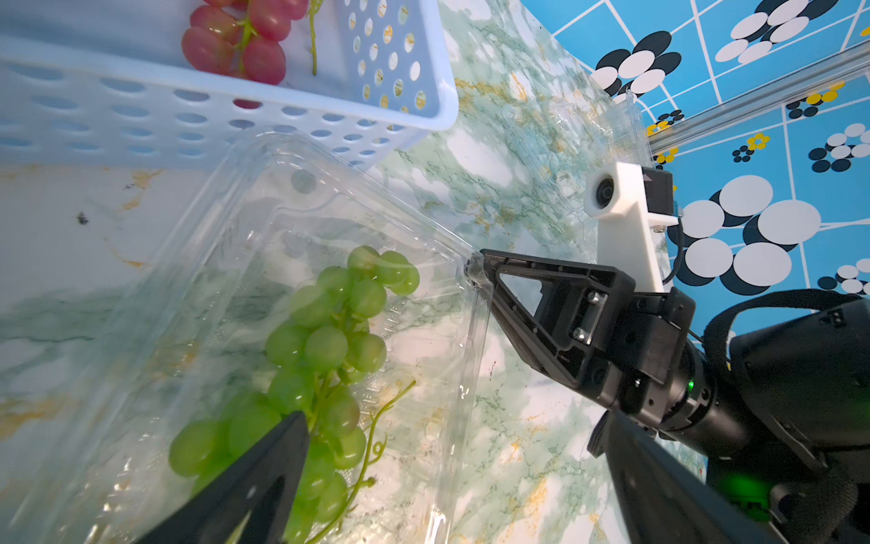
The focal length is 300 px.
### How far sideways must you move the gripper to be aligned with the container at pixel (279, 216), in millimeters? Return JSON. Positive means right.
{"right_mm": -95}

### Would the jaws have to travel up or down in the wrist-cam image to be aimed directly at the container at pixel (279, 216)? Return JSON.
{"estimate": "up"}

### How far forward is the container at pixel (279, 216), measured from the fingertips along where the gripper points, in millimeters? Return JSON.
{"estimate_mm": 98}

